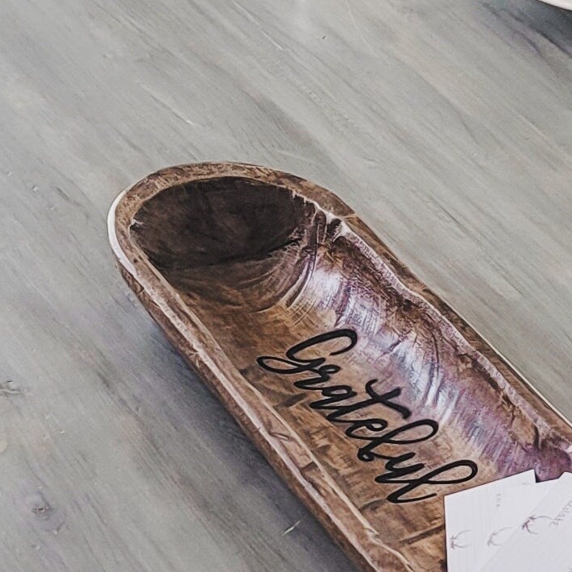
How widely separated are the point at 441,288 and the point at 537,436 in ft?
0.70

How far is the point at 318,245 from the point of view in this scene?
1.05m

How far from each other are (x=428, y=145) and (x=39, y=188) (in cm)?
29

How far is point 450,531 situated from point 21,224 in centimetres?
45

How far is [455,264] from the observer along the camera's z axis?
3.52 feet

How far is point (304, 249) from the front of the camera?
41.5 inches

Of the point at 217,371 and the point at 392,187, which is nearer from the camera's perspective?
the point at 217,371

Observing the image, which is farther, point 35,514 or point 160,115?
point 160,115

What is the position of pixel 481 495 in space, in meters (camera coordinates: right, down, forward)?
(0.10, 0.11, 0.84)

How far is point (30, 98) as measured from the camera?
4.16 feet

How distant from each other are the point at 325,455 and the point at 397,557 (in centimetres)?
13

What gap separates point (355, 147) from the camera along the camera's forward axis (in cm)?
119

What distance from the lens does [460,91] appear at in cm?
125

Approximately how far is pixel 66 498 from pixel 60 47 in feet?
1.73

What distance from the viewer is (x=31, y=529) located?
0.89 metres

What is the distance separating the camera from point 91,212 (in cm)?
114

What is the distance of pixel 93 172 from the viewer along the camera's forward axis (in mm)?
1182

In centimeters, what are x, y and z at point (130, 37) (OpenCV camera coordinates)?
(-13, -20, 134)

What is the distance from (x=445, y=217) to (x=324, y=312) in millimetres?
145

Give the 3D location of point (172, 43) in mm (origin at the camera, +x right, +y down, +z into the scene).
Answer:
(-91, -196, 1324)
